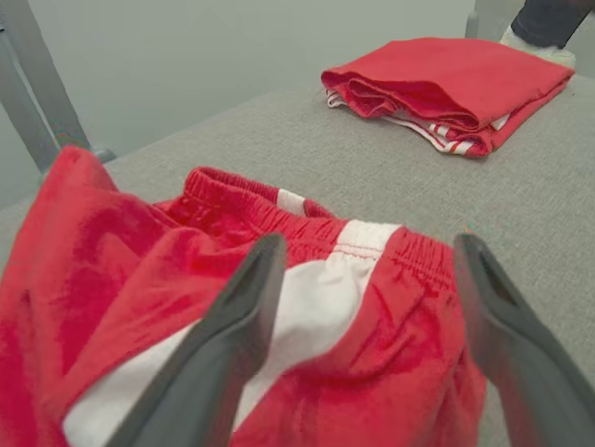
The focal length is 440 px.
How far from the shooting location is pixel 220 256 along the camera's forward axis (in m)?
0.175

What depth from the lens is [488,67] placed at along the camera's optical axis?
1.386 ft

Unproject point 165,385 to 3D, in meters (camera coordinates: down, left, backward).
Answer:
(0.025, 0.020, -0.069)

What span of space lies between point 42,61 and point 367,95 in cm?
44.5

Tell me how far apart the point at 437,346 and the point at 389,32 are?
3.307 feet

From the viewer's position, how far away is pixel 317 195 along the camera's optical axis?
0.309 m

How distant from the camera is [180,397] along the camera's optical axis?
0.220 ft

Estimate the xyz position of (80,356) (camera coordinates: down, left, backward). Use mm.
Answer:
(35, 56, -120)

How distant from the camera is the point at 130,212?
17.7cm

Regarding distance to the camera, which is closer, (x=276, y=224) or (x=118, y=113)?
(x=276, y=224)

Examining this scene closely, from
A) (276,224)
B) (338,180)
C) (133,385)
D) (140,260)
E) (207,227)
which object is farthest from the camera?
(338,180)

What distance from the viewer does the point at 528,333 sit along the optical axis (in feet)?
0.237

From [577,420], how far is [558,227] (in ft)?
0.829

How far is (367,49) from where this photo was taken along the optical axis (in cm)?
97.5

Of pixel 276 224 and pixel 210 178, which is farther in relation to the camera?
pixel 210 178

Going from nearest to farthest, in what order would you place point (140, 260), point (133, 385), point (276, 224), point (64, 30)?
1. point (133, 385)
2. point (140, 260)
3. point (276, 224)
4. point (64, 30)

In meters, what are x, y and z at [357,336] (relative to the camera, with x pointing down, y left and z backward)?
(0.034, -0.018, -0.128)

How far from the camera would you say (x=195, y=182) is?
0.840ft

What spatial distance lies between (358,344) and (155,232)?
10.0 cm

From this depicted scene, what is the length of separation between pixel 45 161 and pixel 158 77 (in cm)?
20.1

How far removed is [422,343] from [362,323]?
2.2 cm

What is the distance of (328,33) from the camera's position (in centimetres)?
88.2
